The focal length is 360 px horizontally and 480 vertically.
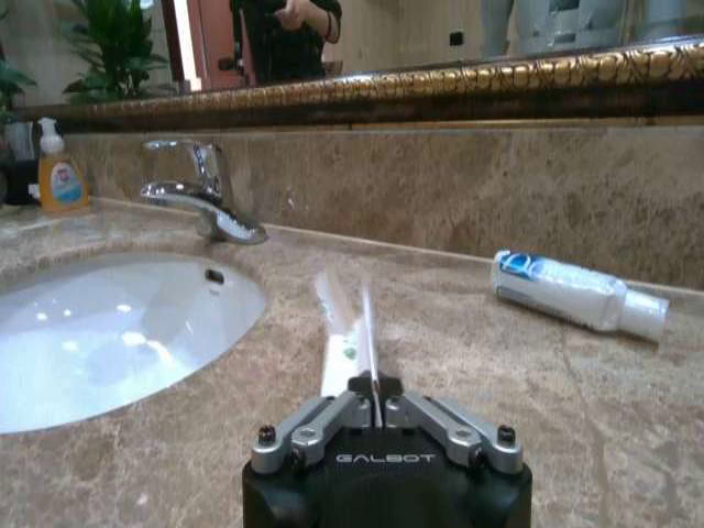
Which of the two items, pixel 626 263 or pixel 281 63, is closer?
pixel 626 263

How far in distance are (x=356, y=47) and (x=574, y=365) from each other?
7.221ft

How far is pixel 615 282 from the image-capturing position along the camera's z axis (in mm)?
285

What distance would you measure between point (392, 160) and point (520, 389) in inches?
11.45

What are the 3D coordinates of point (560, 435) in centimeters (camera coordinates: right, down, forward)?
(12.4, 7.4, 21.4)

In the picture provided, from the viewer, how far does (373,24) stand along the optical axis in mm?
2280

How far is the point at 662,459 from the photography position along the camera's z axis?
195 mm

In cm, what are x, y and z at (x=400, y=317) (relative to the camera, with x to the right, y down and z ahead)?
(4.3, 3.3, 34.0)

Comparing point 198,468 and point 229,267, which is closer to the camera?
point 198,468

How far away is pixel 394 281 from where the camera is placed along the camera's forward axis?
0.406m

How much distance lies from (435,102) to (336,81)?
14.2 cm

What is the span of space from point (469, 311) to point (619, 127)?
202 mm

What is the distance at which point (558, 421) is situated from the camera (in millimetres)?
222

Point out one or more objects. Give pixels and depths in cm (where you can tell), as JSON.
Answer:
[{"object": "sink", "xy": [100, 342]}, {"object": "long flat white wrapper", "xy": [338, 334]}, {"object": "white-and-blue tube", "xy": [571, 294], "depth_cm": 29.4}]

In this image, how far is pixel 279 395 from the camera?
26.4cm

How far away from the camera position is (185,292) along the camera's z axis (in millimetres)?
509

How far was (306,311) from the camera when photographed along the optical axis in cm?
36.7

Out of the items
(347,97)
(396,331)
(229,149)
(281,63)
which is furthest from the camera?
(281,63)
